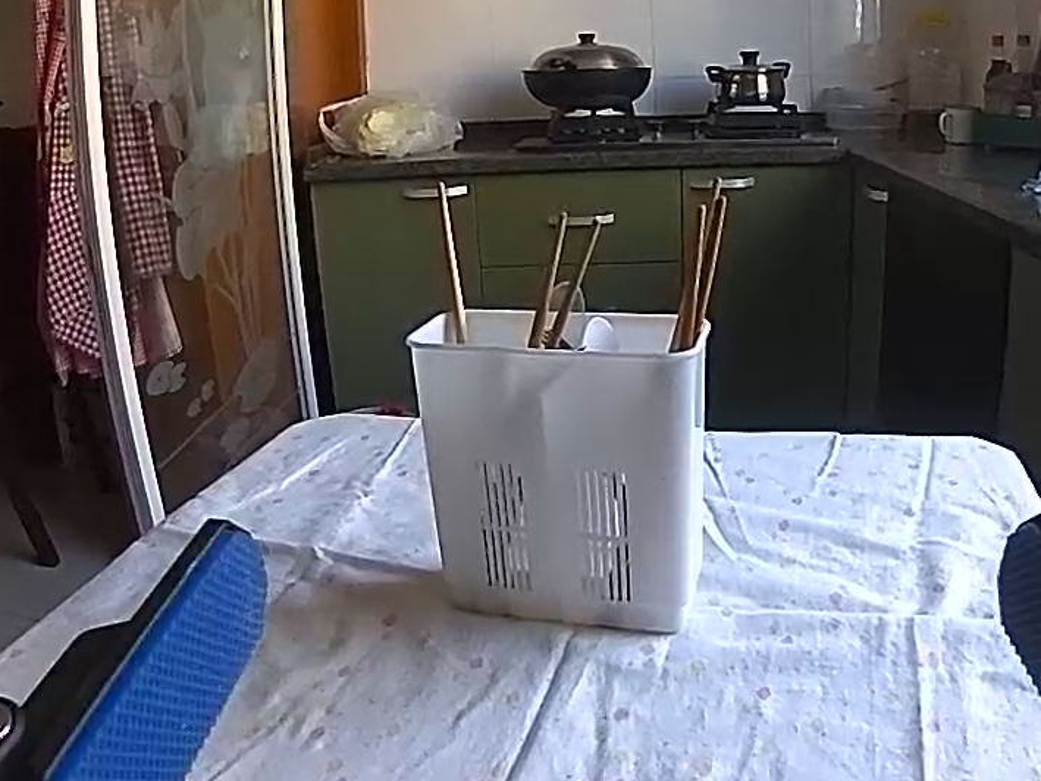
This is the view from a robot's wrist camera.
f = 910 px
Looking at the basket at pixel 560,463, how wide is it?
13.9 centimeters
